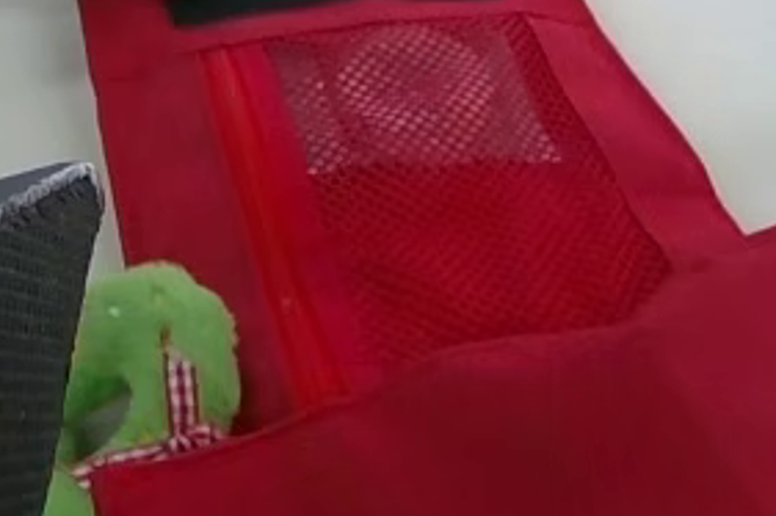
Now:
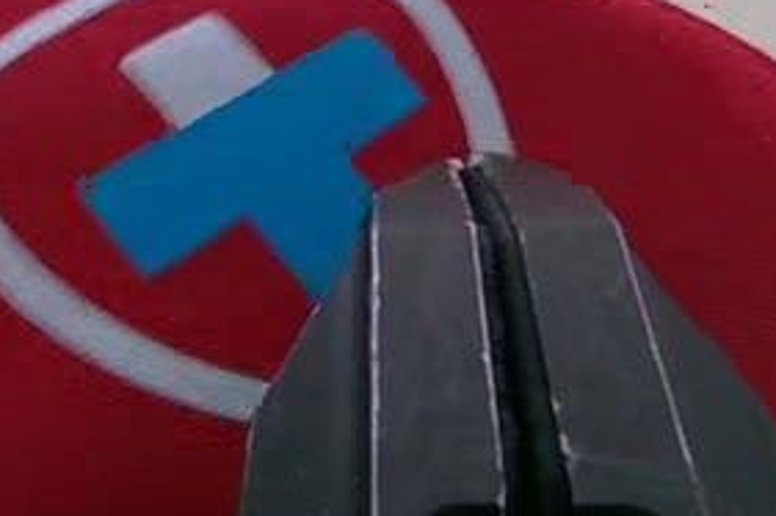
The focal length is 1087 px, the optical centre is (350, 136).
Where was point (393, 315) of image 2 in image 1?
on the gripper
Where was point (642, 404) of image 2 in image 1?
on the gripper
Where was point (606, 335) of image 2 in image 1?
on the gripper
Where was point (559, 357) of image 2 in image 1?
on the gripper
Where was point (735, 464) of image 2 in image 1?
on the gripper
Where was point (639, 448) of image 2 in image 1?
on the gripper
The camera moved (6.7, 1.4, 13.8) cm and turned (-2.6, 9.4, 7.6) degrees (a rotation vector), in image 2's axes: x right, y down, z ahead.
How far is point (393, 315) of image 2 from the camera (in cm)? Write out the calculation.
Match in image 1: it moves with the camera, so can't triangulate
Depth by eye ≈ 6.8 cm
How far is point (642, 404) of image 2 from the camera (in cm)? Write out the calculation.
Match in image 1: it moves with the camera, so can't triangulate
Depth by eye ≈ 6.2 cm
